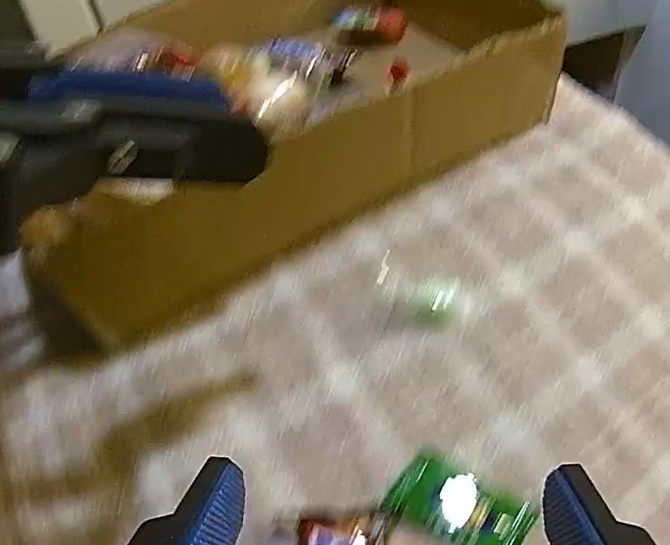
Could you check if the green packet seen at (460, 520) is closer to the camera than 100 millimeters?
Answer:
No.
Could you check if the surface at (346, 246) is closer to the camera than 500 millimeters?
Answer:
Yes.
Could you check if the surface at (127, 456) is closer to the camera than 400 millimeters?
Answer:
Yes.
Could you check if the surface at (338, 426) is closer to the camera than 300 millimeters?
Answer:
Yes.
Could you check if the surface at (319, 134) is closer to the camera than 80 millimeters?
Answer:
No.
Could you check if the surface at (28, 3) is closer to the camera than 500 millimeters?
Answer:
Yes.
